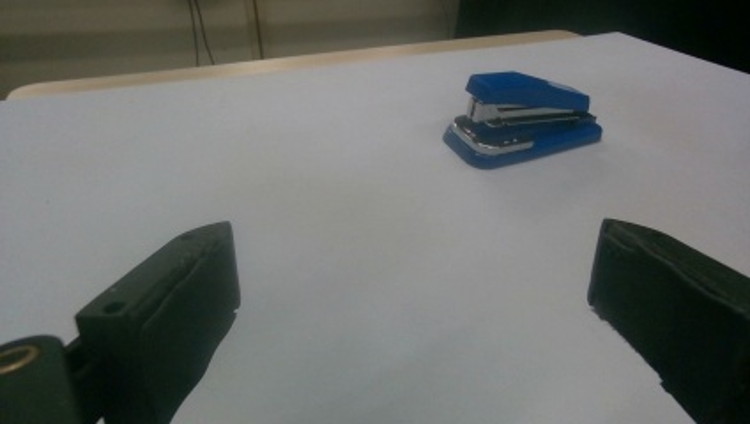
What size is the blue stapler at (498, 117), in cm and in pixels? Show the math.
Actual size ≈ 11.4 cm
Edge pixels: (447, 129), (585, 97)
Size in the image = √((585 − 447)² + (129 − 97)²) = 142 px
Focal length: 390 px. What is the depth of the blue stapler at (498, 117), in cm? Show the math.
Depth = focal length × actual size ÷ size in the image = 390 × 11.4 ÷ 142 = 31.3 cm
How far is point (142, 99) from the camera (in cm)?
33.8
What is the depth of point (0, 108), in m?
0.31
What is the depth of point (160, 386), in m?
0.06
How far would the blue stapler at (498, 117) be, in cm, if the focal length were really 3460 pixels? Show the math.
Depth = focal length × actual size ÷ size in the image = 3460 × 11.4 ÷ 142 = 277.8 cm
